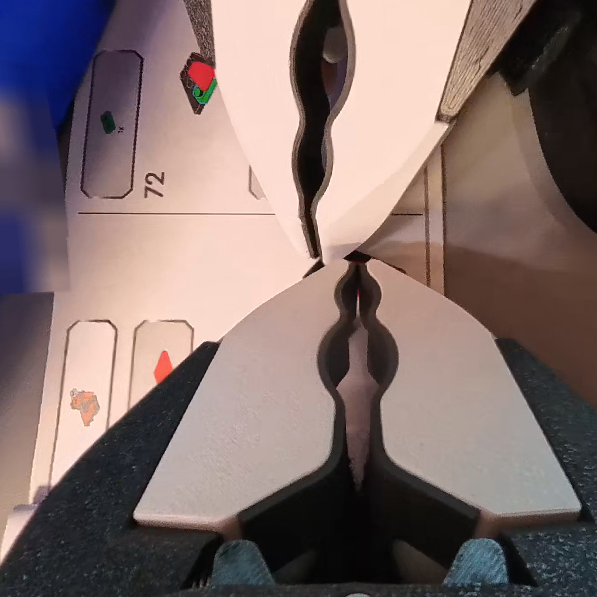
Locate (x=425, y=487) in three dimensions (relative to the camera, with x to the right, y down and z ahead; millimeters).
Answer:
(19, 27, 66)

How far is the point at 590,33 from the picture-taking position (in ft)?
0.46

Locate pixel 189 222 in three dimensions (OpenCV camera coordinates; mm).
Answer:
(-35, -25, 164)

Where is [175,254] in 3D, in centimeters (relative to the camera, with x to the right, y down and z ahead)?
(-3.9, -1.5, 16.2)

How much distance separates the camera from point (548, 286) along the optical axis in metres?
0.15

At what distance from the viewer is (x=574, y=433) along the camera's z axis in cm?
7.0

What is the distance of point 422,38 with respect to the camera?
0.308 ft

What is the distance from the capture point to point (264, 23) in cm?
10.8

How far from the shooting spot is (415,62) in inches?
3.80

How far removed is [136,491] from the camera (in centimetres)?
7.2

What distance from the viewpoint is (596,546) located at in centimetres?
5.6

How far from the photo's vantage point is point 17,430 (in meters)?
0.16

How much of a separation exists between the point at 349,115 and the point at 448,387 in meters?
0.07
